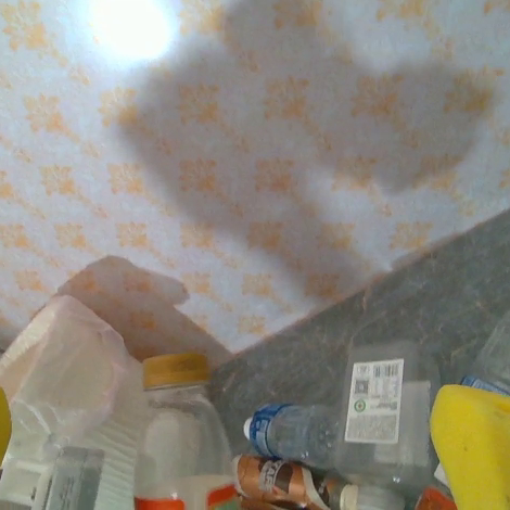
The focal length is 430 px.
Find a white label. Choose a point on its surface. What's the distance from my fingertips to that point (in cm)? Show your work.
Where the fingertips would meet: pixel (220, 405), depth ≈ 9.3 cm
White label: pixel (372, 422), depth ≈ 41.4 cm
Forward = object depth − fingertip depth = 41.4 − 9.3 = 32.1 cm
Right of the fingertips ≈ 15.0 cm
Down from the fingertips ≈ 13.8 cm
Distance = √(forward² + right² + down²) = √(32.1² + 15.0² + 13.8²) = 38.0 cm
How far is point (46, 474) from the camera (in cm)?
21.1
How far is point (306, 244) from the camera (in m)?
0.579
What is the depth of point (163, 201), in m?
0.563
